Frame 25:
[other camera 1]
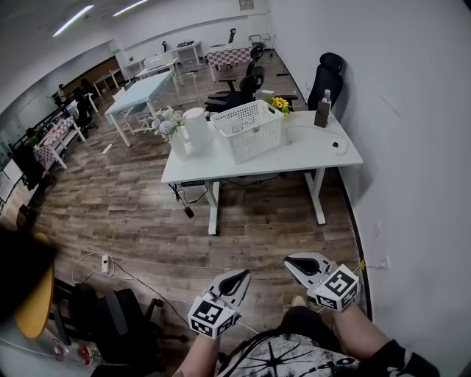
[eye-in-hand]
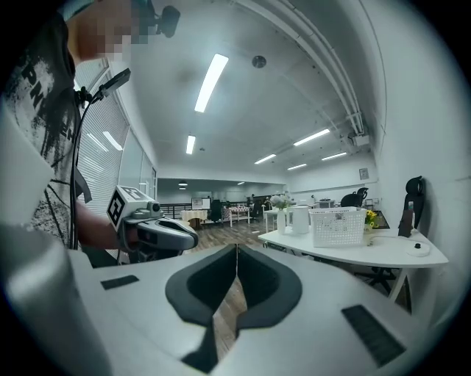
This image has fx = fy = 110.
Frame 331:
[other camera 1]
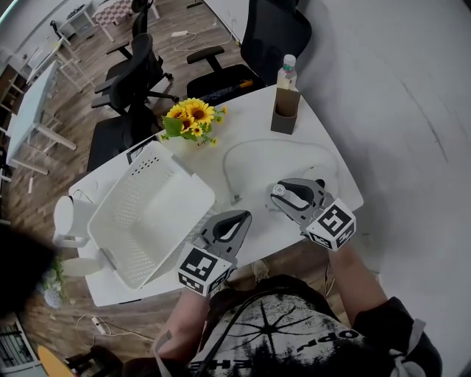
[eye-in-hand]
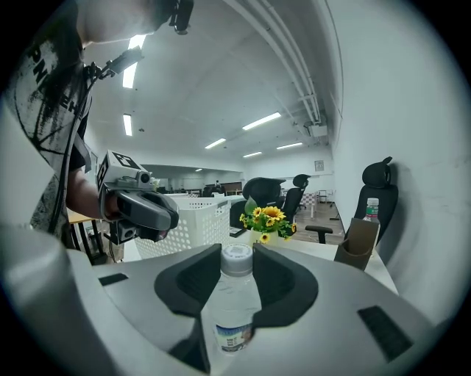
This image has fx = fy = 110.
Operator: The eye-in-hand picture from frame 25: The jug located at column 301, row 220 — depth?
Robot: approx. 87 centimeters
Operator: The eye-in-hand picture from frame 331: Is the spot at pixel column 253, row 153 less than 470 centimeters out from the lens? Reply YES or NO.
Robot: NO
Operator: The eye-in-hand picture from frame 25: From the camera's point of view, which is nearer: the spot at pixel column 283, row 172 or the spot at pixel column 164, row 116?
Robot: the spot at pixel column 164, row 116
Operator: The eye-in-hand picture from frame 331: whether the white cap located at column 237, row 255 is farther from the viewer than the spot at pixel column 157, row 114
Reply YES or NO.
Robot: NO
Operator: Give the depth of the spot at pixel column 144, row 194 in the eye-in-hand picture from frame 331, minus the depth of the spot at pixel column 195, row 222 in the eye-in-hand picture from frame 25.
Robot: -420 centimeters
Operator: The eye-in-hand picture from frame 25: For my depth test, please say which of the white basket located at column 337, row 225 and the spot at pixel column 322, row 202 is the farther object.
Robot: the spot at pixel column 322, row 202
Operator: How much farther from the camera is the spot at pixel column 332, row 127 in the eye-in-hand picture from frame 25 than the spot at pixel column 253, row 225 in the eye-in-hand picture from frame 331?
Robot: 262 centimeters
